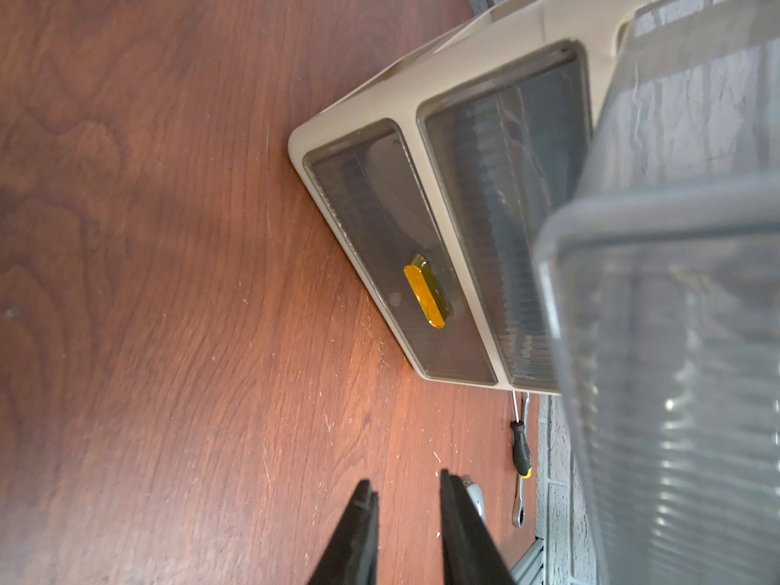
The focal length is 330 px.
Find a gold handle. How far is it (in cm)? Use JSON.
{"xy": [418, 271], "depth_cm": 19.1}
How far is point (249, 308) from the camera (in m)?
0.169
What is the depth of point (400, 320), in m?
0.244
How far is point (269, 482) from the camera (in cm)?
17.5
